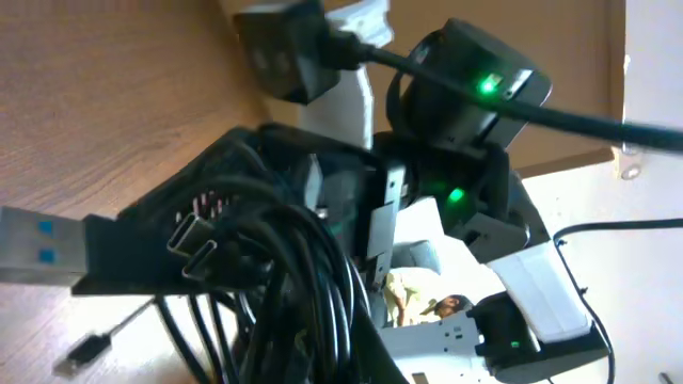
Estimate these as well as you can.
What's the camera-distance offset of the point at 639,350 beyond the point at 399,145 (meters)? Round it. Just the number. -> 2.0
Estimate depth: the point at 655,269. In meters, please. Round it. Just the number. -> 2.0
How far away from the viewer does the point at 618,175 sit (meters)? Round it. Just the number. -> 1.9
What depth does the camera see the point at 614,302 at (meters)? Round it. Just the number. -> 2.1
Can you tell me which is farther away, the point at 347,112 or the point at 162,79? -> point at 162,79
